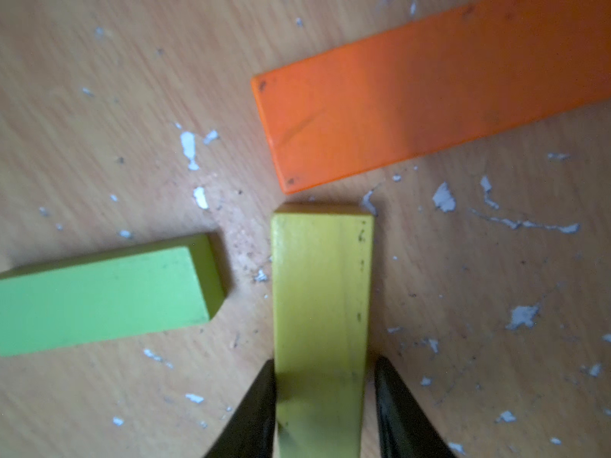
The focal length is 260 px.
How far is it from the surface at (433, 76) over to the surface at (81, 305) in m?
Around 0.121 m.
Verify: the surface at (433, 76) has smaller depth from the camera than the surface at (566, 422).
Yes.
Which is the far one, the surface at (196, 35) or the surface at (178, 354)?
The surface at (178, 354).
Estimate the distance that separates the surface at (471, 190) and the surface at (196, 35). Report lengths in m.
Around 0.094 m.
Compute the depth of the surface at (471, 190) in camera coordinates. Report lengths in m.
Around 0.079 m.
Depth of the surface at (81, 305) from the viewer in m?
Around 0.085 m.
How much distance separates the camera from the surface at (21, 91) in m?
Around 0.084 m.
